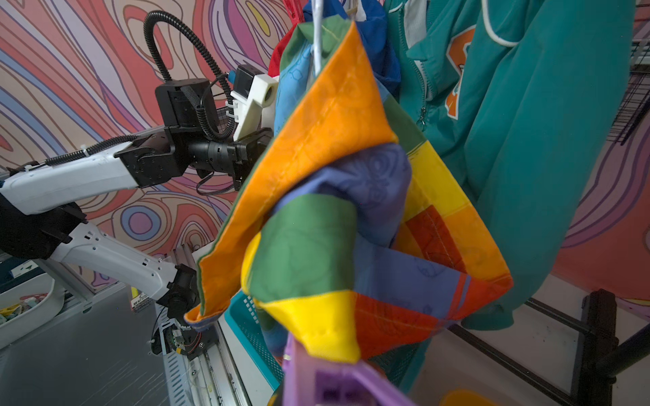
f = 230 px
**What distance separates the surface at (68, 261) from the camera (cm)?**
Around 40.7 cm.

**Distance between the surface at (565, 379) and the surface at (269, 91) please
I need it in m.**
It comes to 0.683 m.

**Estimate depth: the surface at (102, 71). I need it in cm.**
The depth is 54.0 cm.

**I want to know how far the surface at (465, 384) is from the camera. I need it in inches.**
16.7 in or so.

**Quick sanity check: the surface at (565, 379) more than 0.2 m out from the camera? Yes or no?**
Yes.

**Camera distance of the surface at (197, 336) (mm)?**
It's 540 mm away.

